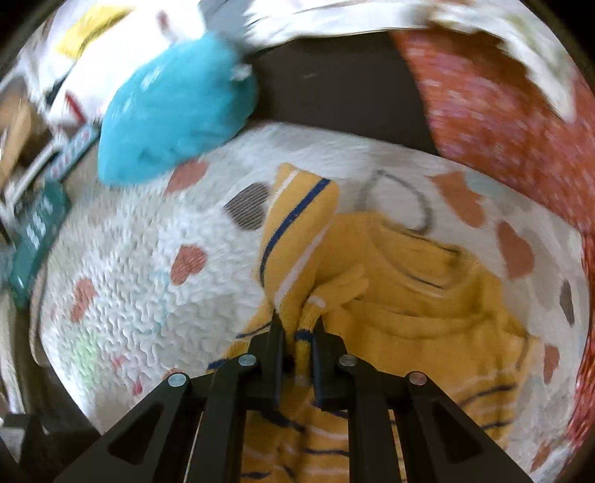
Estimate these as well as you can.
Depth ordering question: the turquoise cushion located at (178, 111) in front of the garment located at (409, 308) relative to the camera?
no
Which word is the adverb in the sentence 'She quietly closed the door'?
The adverb is 'quietly'.
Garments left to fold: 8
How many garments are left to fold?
There are 8 garments left to fold.
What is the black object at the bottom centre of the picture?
A two-fingered gripper
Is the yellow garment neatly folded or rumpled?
Rumpled
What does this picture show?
A black two-fingered gripper is over a mustard-yellow striped garment lying on a pale quilted surface patterned with hearts, with other fabric items around it.
